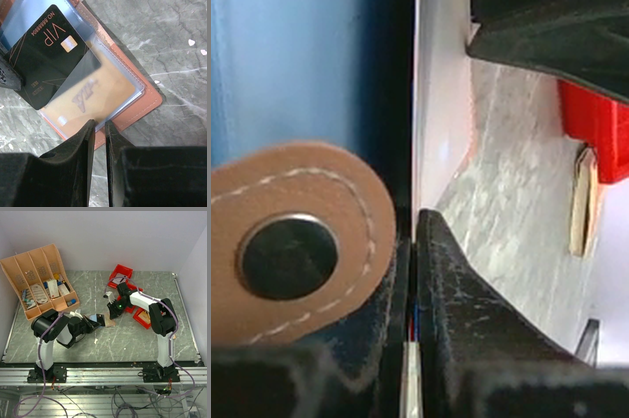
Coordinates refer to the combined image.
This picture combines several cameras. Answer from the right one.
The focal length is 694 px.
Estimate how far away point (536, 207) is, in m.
0.367
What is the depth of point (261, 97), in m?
0.103
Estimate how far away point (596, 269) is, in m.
0.680
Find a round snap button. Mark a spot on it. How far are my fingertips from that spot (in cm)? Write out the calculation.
Where the fingertips would meet: pixel (428, 227), depth ≈ 14.9 cm
Round snap button: pixel (289, 255), depth ≈ 8.0 cm
Ahead = object depth - fingertip depth = 8.0 - 14.9 = -6.9 cm
Right of the fingertips ≈ -1.7 cm
Down from the fingertips ≈ -0.6 cm
Straight-line distance = √(ahead² + right² + down²) = √((-6.9)² + (-1.7)² + (-0.6)²) = 7.1 cm
